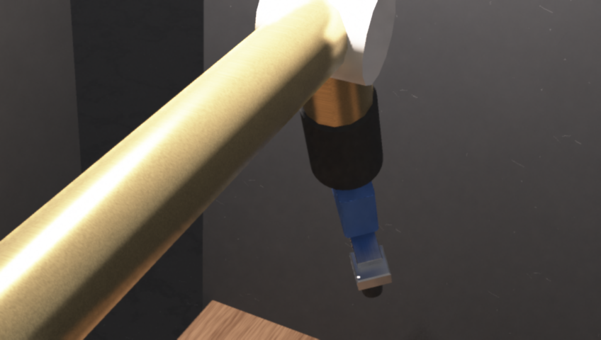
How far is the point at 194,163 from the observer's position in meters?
0.464

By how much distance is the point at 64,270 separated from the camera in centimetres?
38.4

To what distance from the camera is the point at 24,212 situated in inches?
43.95

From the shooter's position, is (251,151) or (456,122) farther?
(456,122)

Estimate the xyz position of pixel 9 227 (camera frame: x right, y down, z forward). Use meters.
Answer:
(-0.276, 0.054, 1.101)

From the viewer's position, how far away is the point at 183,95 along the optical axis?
1.661 ft

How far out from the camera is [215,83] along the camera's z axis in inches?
20.21

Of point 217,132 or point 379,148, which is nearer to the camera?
point 217,132

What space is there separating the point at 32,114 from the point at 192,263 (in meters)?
1.170

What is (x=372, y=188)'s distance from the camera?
756 mm

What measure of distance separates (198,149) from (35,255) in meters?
0.106

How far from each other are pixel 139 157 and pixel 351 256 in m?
0.363

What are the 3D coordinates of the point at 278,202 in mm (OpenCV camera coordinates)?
(-20, 30, 1062)

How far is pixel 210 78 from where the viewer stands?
1.701ft

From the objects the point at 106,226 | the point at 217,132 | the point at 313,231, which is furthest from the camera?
the point at 313,231

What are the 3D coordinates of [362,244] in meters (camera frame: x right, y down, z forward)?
(0.042, 0.051, 0.788)

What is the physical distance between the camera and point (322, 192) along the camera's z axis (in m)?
1.033

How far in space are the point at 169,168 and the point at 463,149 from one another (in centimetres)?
52.7

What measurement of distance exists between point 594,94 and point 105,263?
0.555m

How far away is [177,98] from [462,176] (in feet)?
1.609

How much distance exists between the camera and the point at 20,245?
1.271 feet

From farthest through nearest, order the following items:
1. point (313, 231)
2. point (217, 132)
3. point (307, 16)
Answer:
1. point (313, 231)
2. point (307, 16)
3. point (217, 132)
